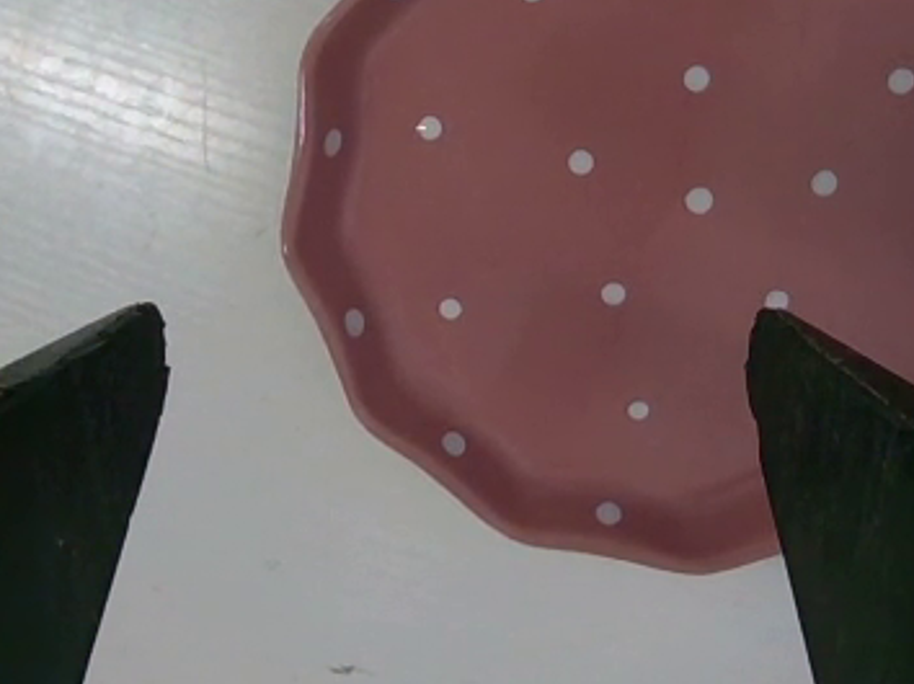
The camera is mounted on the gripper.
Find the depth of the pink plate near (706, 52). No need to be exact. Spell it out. Twenty-five centimetres
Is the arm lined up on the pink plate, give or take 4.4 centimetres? No
